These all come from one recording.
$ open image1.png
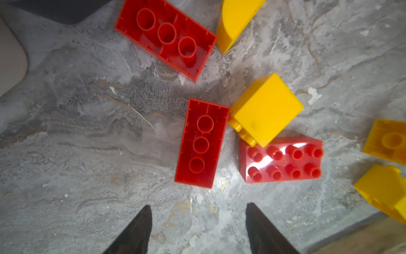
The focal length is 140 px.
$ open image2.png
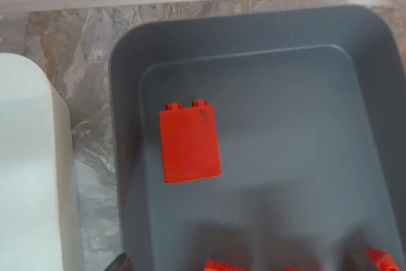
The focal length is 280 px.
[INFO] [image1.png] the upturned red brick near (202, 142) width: 32 mm
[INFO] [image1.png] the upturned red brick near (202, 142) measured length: 63 mm
